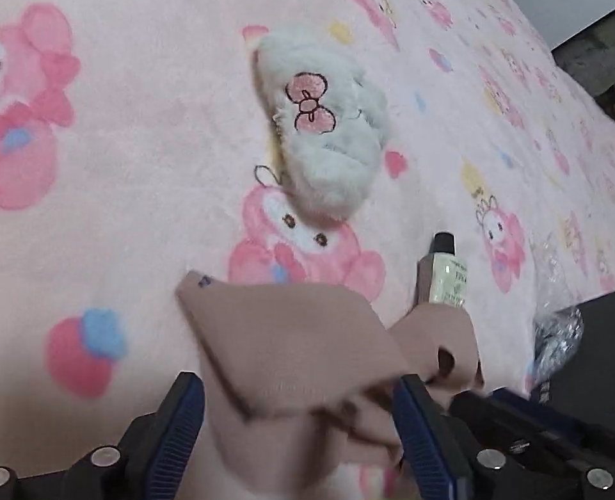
1. How far are the spot at pixel (507, 63) and the pink cloth seen at (297, 357) from each other? Report lengths in cm. Reply in plain English.
The spot at pixel (507, 63) and the pink cloth seen at (297, 357) sit about 57.2 centimeters from each other.
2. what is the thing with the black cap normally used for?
it's a small tube, the kind normally used to hold and squeeze out a cream or something similar.
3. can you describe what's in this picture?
a two-fingered gripper is reaching over a pale pink blanket printed with cartoon characters. a brownish-pink piece of fabric lies bunched up near the gripper, with a small tube with a black cap beside it. farther up there's a fluffy white item with a pink bow on it, and some crinkly clear plastic sits off to the right.
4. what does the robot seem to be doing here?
it looks like it's about to grab or fold some fabric.
